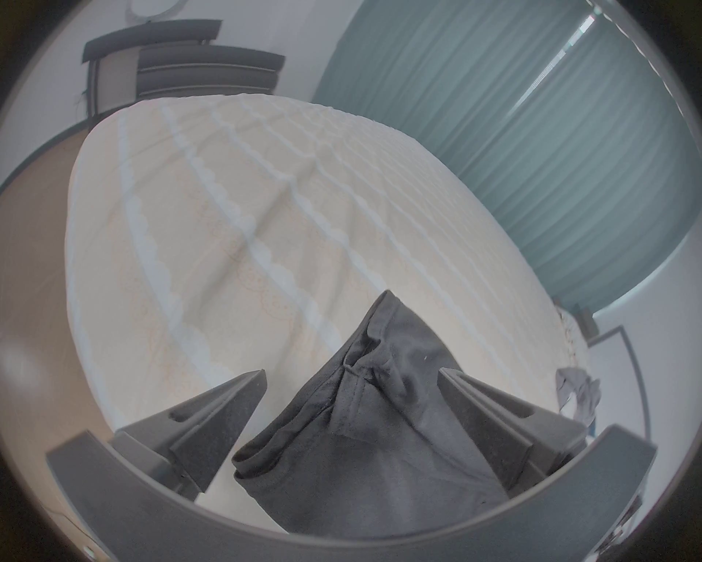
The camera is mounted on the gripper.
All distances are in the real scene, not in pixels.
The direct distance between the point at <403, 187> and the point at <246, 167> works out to 29.7 centimetres.
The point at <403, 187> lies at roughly 36.2 centimetres from the camera.
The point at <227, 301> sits 11.4 centimetres from the camera.
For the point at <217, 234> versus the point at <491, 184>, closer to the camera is the point at <217, 234>.
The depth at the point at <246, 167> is 18.4 centimetres.
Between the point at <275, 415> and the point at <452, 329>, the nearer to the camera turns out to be the point at <275, 415>.
